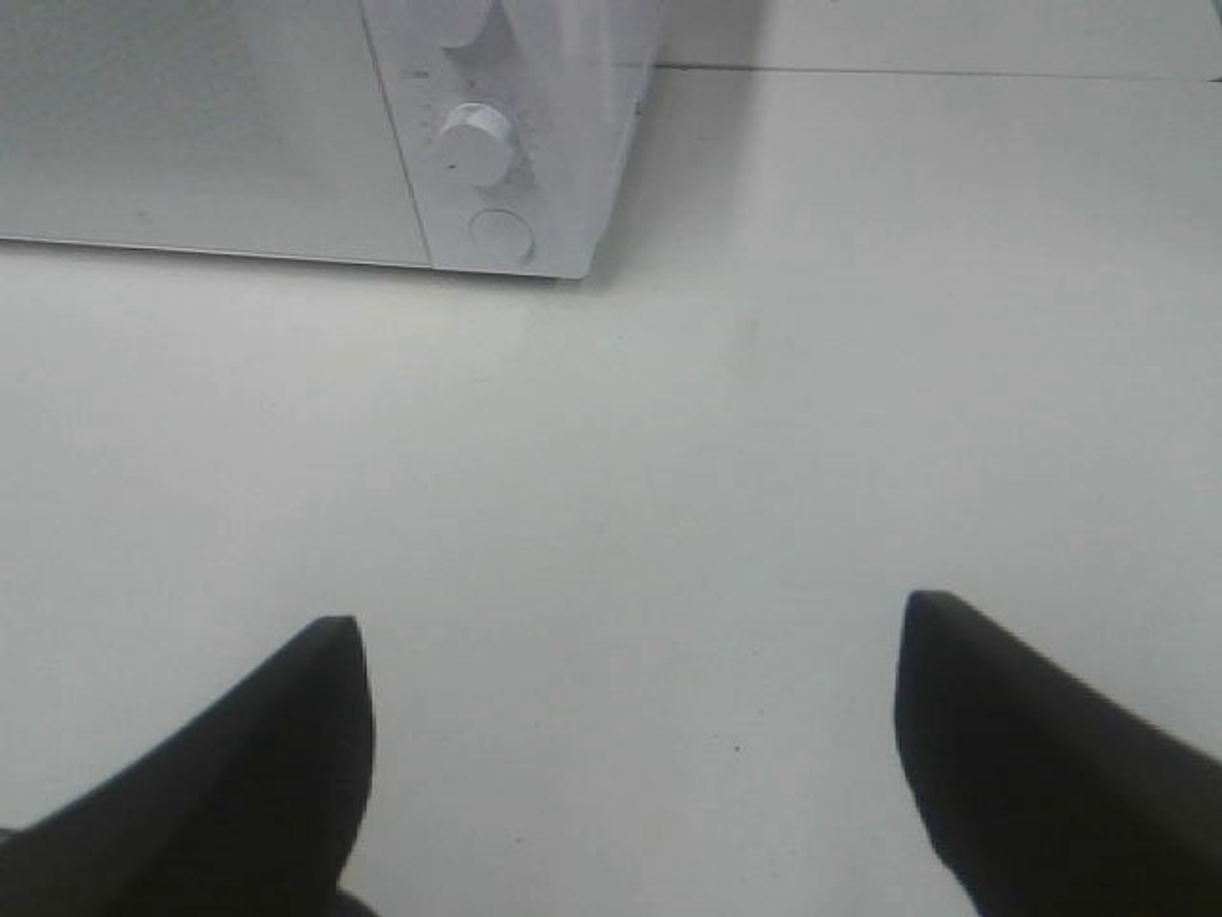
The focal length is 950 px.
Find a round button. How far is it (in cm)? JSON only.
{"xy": [478, 144], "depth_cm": 46.4}
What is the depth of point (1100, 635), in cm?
40.1
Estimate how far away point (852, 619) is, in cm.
40.8
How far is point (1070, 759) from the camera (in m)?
0.09
